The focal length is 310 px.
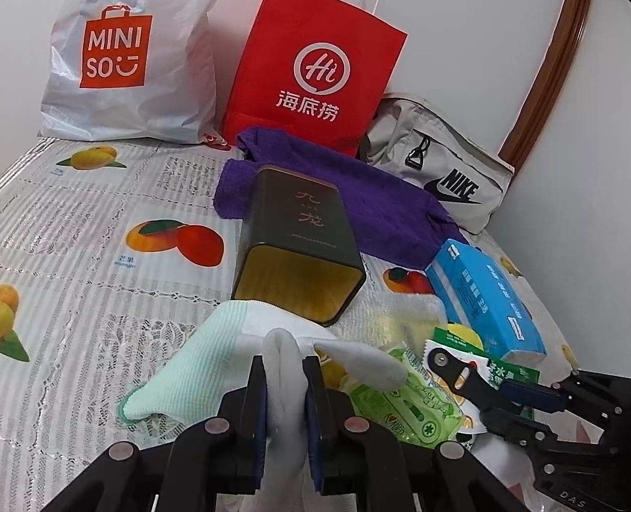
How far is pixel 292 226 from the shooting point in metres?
0.203

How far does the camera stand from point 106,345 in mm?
147

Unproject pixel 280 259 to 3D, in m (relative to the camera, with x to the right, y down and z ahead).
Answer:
(-0.021, 0.002, 0.190)

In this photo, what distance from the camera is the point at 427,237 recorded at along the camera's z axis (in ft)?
1.432

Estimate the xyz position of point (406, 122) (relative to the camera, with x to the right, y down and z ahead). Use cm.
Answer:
(16.1, -23.4, 49.3)

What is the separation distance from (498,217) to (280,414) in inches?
35.63

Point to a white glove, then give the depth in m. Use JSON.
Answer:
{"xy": [279, 435], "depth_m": 0.089}

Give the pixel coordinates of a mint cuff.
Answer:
(187,365)

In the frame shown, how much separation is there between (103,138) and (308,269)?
1.106 ft

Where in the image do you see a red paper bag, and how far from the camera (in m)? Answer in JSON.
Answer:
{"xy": [314, 67], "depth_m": 0.401}

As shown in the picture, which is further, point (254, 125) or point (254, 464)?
point (254, 125)

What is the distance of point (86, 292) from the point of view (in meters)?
0.166

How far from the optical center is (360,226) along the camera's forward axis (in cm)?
32.3

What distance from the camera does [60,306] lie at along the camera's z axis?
5.85 inches

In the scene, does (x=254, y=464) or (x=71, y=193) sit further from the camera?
(x=71, y=193)

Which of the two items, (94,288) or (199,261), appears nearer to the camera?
(94,288)

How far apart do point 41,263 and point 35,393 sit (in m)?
0.106

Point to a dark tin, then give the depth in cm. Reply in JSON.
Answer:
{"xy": [299, 243], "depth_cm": 19.2}

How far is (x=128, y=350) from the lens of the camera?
0.500 feet

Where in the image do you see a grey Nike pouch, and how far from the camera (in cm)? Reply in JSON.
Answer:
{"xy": [440, 172], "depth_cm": 51.7}

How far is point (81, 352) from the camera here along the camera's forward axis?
0.446ft

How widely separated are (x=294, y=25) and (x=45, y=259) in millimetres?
414

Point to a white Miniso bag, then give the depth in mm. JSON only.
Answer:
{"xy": [127, 46], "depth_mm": 239}
